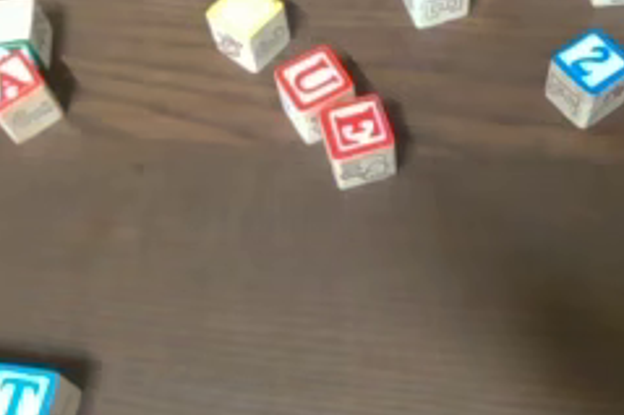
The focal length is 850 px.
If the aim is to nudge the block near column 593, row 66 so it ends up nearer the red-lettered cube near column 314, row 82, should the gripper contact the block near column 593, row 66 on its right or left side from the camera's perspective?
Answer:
right
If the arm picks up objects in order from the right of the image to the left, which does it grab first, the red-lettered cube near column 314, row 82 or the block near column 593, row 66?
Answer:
the block
